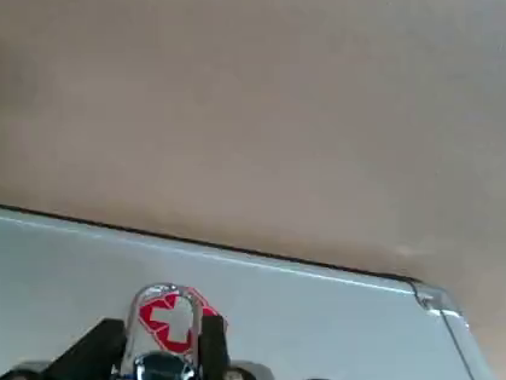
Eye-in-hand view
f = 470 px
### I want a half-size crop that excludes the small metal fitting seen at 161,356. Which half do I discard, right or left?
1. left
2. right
1

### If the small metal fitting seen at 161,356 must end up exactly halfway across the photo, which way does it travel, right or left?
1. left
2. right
2

